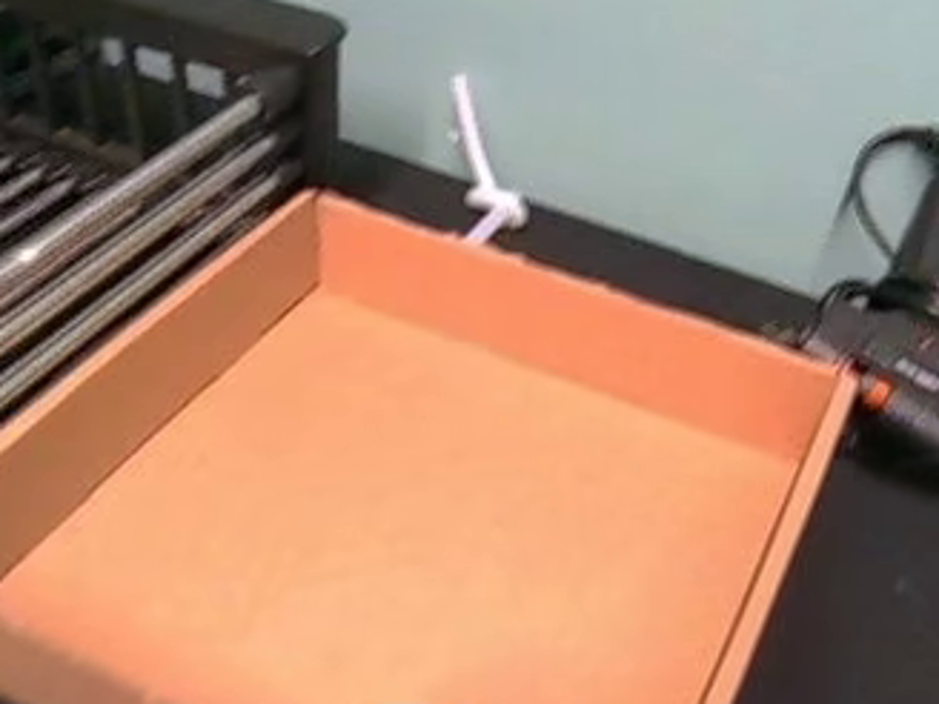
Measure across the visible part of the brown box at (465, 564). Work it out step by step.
Real size ≈ 20.0 cm
Endpoints: (24, 415), (745, 660)
Size in pixels = √((745 - 24)² + (660 - 415)²) = 761 px
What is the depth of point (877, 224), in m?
0.43
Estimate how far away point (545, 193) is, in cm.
49.0
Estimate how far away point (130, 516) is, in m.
0.33
